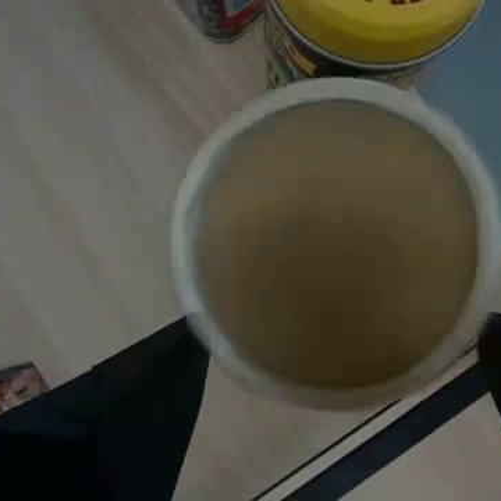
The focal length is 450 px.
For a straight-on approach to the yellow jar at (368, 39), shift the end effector 0.2 cm to the right and 6.4 cm up.
